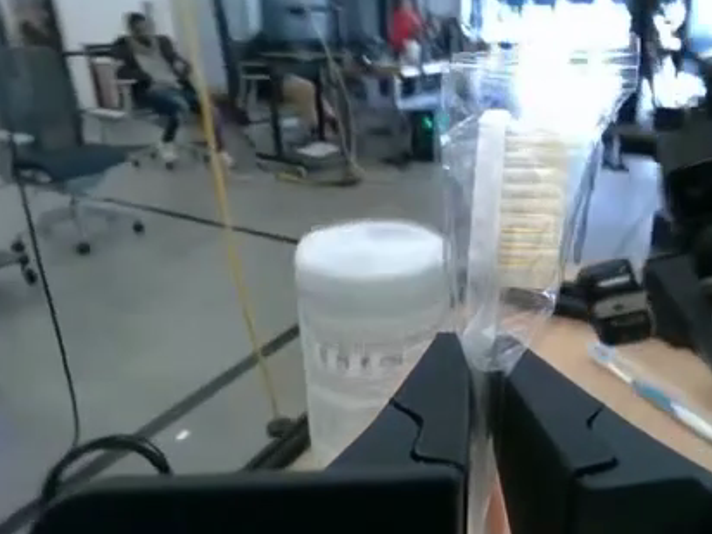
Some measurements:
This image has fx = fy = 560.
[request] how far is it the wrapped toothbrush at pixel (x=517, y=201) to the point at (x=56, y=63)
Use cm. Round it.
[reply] My estimate is 381 cm.
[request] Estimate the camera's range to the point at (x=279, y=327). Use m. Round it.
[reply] About 2.39 m.
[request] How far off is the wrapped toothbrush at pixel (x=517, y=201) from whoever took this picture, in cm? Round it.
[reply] 9 cm, roughly.
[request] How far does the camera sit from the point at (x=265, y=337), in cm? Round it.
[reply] 233 cm from the camera.
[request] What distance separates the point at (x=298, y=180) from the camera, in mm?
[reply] I'd estimate 4505 mm.
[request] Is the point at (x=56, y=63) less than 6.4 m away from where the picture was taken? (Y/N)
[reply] Y
